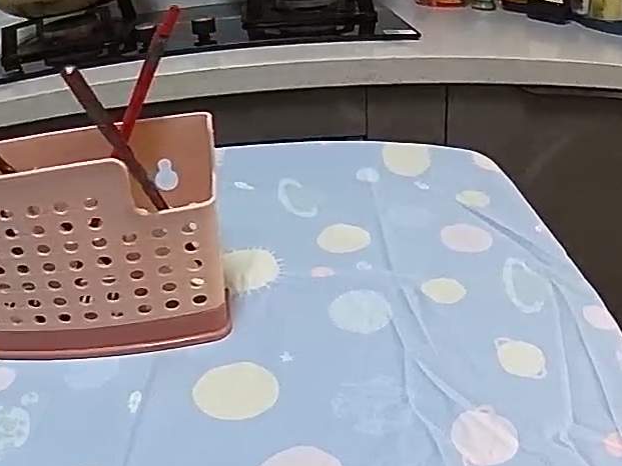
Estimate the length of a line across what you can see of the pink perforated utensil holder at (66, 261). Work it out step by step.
True size ≈ 15.8 cm
Edges: (66, 131), (98, 355)
Size in pixels = √((98 - 66)² + (355 - 131)²) = 226 px
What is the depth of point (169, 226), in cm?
37.7
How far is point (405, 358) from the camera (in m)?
0.40
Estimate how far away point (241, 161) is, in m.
0.62
